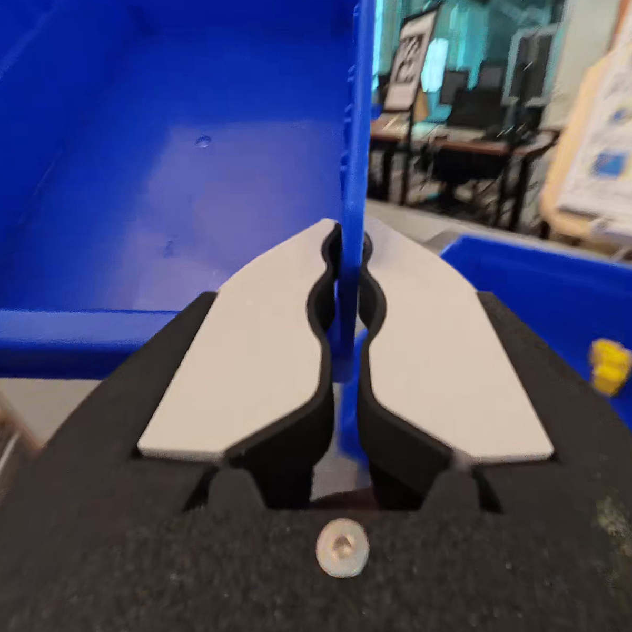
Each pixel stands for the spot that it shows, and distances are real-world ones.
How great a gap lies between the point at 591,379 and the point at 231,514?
1.525 feet

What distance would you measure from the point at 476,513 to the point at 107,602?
0.043m

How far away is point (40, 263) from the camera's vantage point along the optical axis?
22.9 cm

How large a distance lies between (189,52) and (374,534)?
341 mm

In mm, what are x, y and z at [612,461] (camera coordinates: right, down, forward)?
(44, 21, 63)

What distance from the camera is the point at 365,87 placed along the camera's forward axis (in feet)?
0.415

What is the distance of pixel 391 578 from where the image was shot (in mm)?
51

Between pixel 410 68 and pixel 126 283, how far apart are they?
130.1 centimetres

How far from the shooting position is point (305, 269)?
0.101 meters

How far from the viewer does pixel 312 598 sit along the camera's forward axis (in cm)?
5.1

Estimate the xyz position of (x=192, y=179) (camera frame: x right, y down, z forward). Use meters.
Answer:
(-0.070, -0.081, 0.241)

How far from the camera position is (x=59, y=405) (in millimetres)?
392

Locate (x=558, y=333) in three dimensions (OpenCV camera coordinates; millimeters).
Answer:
(274, 15, 465)

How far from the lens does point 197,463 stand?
0.222 ft

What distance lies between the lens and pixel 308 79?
0.870 ft

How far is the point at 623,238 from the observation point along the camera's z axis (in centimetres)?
42.6
